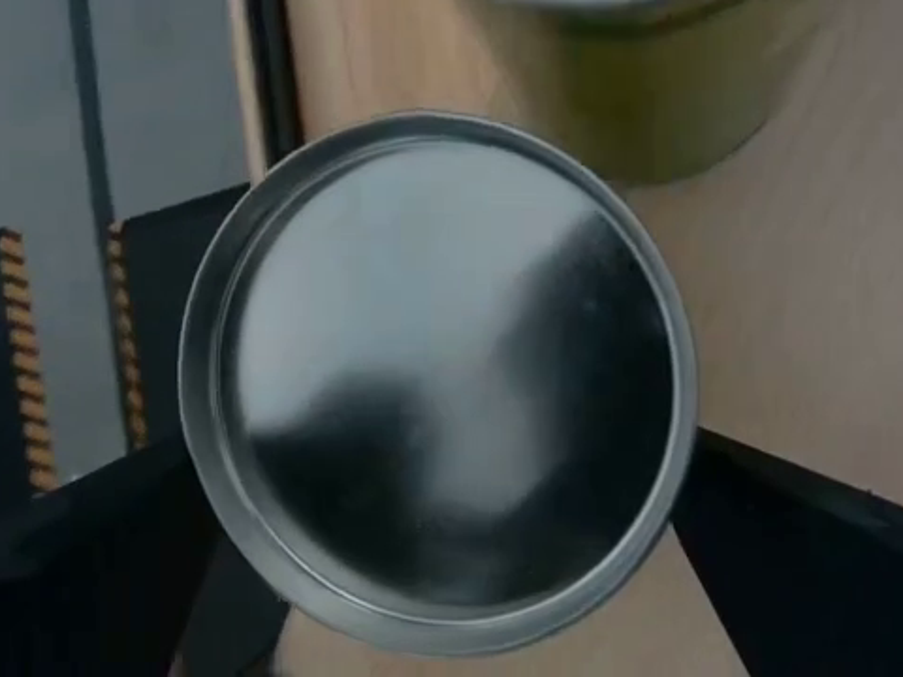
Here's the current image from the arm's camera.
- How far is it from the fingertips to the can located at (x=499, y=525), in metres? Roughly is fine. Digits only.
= 0.03
